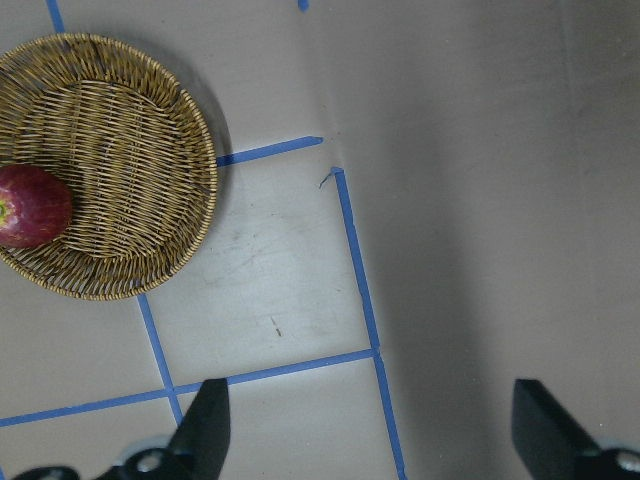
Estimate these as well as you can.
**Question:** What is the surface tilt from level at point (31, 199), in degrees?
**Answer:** 50°.

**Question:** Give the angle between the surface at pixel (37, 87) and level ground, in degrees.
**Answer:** 28°.

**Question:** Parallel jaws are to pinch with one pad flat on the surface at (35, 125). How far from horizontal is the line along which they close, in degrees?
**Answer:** 84°.

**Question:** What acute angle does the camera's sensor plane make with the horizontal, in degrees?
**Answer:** 13°.

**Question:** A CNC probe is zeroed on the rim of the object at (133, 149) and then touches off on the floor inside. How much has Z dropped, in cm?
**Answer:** 3.3 centimetres.

